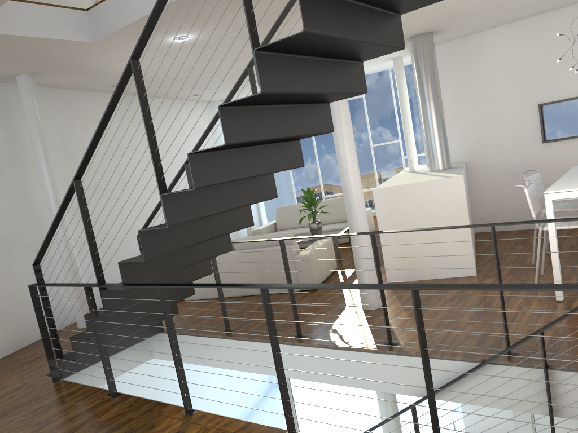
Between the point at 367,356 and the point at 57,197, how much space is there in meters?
3.27

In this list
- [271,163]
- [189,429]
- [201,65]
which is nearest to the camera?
[189,429]

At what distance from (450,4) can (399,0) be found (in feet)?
6.71

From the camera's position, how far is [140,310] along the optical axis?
349 centimetres

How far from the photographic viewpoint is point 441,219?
4181 mm

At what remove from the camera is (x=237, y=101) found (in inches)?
82.2

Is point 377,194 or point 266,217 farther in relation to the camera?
point 266,217

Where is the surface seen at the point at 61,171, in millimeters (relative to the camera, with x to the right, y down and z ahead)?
(-2359, -606, 5183)

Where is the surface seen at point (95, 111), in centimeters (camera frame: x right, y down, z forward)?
(-223, -136, 576)

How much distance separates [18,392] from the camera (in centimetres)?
343

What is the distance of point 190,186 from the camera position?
3.61 m

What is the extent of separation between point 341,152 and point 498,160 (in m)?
2.73

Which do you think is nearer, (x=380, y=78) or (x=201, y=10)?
(x=201, y=10)

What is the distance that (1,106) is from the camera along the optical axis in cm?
461

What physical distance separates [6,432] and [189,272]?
1.42 meters

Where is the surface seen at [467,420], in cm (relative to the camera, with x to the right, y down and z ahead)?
(133, 142, 373)

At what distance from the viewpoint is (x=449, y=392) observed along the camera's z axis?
281 centimetres

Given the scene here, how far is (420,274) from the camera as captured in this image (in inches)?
170

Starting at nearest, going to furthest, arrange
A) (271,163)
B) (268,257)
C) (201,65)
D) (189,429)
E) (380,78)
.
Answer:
1. (189,429)
2. (271,163)
3. (268,257)
4. (201,65)
5. (380,78)

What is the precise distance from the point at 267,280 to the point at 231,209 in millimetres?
1992

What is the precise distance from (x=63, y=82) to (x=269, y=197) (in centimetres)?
316

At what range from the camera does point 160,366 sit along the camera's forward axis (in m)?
6.20
